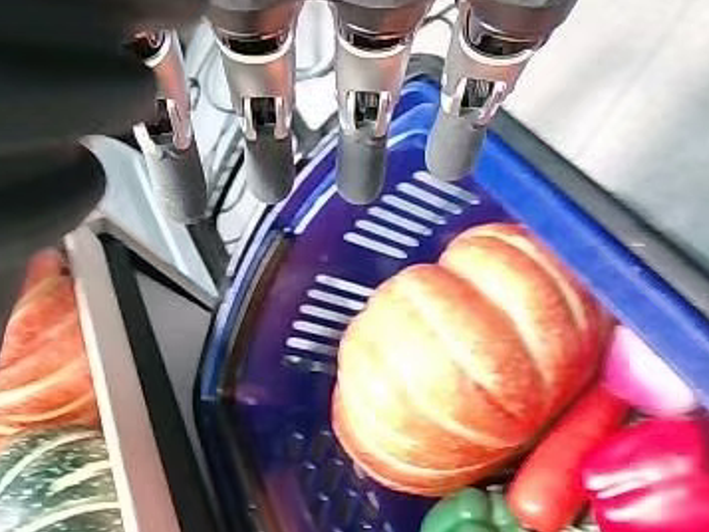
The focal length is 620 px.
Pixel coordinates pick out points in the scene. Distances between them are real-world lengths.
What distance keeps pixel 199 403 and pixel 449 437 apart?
19.5 cm

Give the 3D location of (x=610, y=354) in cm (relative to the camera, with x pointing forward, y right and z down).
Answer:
(44.5, 17.7, 6.2)

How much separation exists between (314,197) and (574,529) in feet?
1.02

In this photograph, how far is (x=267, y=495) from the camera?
0.42m

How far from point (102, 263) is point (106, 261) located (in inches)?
0.43

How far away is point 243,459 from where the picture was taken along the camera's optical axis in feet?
1.43

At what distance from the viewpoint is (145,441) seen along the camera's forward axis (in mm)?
411

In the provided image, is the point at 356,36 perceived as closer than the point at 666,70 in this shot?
Yes

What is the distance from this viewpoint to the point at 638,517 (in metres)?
0.39

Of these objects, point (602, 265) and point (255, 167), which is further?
point (602, 265)

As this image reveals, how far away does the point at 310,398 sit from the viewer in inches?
20.31

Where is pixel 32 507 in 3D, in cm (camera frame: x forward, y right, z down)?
(38.9, -21.3, 15.9)

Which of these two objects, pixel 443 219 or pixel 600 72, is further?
pixel 600 72

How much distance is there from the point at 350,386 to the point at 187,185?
306mm

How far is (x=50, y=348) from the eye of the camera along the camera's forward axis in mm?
478

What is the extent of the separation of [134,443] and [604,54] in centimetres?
55.5

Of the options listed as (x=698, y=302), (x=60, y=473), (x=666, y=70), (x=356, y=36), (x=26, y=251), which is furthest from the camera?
(x=666, y=70)

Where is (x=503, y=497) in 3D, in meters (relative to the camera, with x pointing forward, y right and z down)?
(0.457, 0.110, 0.171)

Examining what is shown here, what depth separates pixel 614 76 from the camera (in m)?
0.63

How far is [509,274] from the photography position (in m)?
0.43

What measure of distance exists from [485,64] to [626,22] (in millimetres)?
588

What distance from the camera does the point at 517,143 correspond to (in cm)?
38.1

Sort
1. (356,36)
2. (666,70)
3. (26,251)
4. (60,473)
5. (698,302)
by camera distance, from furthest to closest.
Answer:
1. (666,70)
2. (60,473)
3. (698,302)
4. (356,36)
5. (26,251)
